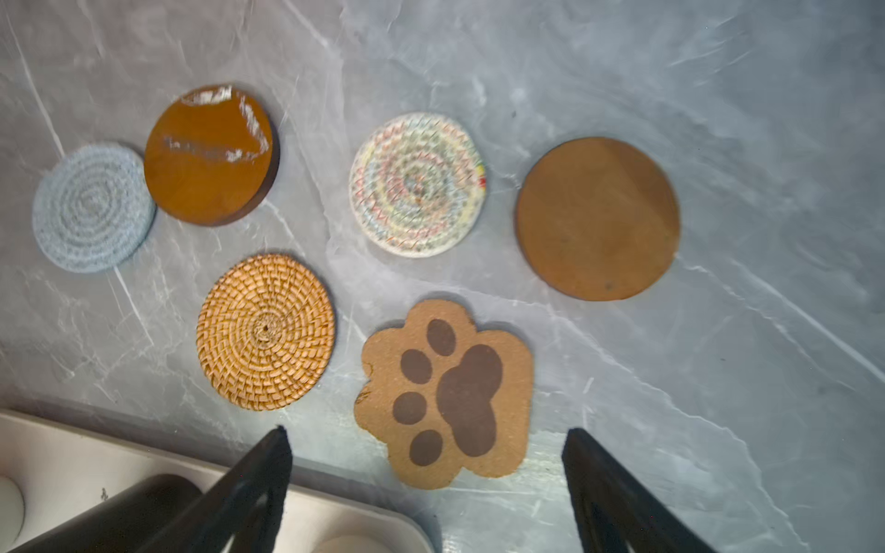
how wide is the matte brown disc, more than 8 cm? Yes
